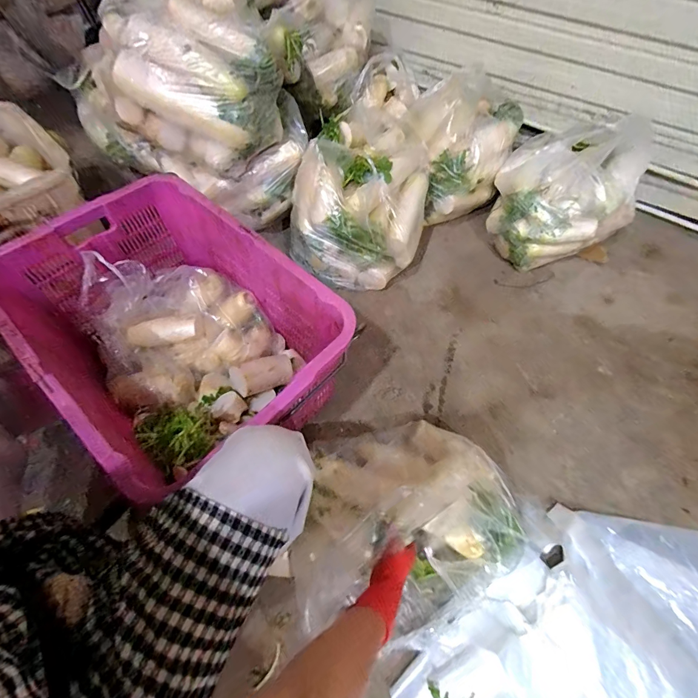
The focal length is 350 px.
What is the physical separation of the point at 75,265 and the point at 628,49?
1.834 metres

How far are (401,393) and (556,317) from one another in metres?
0.583

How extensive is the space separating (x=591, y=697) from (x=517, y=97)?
174.1cm

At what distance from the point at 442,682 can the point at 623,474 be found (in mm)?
617

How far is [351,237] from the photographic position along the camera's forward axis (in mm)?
936

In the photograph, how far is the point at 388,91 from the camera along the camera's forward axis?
120.3 centimetres

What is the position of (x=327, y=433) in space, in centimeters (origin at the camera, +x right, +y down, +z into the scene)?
(-5.5, 21.8, 89.5)

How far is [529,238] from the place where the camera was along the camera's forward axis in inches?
42.62

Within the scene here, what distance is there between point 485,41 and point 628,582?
1.677m

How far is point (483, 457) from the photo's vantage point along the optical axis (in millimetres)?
787

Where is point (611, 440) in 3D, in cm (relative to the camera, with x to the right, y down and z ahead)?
(68.2, 23.9, 90.5)

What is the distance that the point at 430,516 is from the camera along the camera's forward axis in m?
0.643

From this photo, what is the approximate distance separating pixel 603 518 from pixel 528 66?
153.2 centimetres

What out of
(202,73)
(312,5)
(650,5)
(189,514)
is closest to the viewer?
(189,514)

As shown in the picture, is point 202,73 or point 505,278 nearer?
point 202,73

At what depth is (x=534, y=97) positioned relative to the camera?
4.365 ft

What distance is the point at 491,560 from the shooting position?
2.149 feet

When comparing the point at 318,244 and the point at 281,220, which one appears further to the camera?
the point at 281,220

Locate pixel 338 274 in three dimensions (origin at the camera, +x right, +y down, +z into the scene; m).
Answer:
(-0.032, -0.228, 1.058)

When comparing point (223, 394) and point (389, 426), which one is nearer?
point (223, 394)

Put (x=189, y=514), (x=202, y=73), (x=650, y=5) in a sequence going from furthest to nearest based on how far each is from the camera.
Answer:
(x=650, y=5) → (x=202, y=73) → (x=189, y=514)

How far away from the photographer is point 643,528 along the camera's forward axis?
78.4cm

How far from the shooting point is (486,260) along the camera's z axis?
3.946 ft
